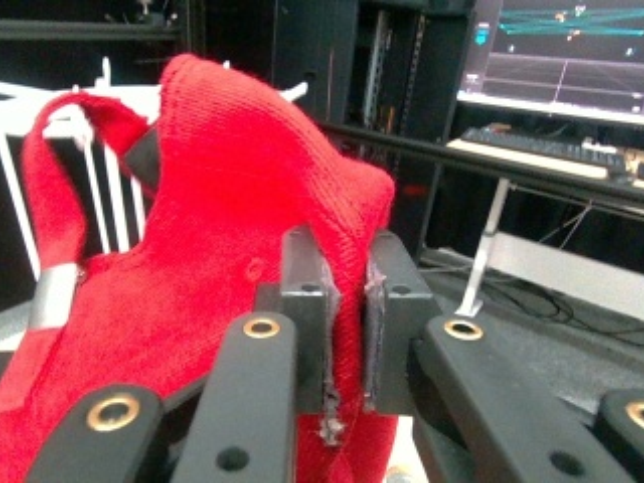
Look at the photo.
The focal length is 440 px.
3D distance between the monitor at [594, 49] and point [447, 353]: 1.56 m
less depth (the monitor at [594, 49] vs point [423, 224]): The monitor at [594, 49]
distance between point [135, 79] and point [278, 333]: 1.48 m
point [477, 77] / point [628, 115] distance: 0.44 m
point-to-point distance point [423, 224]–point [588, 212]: 0.64 m
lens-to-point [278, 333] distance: 0.07 m
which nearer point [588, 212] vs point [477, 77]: Point [477, 77]
